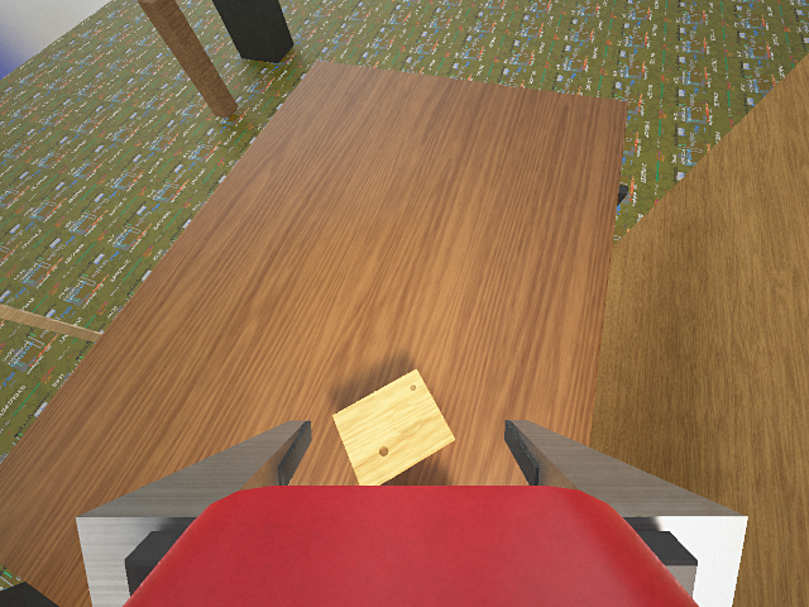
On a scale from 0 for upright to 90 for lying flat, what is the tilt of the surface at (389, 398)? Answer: 90°
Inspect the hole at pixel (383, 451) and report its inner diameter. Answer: 1.3 cm
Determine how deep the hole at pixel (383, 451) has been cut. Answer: 0.8 cm
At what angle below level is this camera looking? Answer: 66°
